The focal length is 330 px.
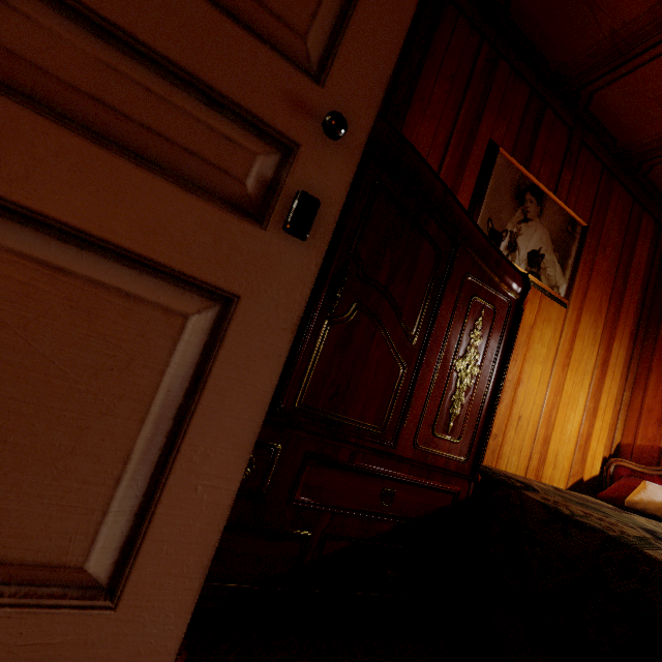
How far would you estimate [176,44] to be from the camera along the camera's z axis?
63cm

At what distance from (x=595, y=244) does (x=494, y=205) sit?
106 cm

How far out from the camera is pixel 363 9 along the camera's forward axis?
796mm

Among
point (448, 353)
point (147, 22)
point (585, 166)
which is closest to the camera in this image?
point (147, 22)

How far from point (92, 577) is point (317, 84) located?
109cm

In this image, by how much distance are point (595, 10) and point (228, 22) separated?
2184mm

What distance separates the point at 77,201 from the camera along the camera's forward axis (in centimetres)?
57

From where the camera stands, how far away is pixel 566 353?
90.0 inches

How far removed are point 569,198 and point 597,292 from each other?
0.72 meters

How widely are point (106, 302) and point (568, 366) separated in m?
2.69

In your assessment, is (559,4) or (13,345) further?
(559,4)

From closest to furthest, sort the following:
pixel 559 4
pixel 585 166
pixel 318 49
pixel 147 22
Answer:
pixel 147 22 < pixel 318 49 < pixel 559 4 < pixel 585 166

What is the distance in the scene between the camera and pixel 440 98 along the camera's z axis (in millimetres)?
1783

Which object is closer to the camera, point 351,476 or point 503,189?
point 351,476

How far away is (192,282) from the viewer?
0.66 m

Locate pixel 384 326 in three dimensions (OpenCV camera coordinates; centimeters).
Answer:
(17, -1, 104)

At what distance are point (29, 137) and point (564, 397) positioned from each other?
284 centimetres

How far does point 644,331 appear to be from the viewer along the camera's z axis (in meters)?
2.71

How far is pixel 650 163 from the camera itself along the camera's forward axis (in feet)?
8.00

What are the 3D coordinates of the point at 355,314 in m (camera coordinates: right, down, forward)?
(0.07, -0.05, 0.99)

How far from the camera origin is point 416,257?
3.55 ft

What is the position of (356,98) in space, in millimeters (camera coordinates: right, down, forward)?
(61, -556, 792)
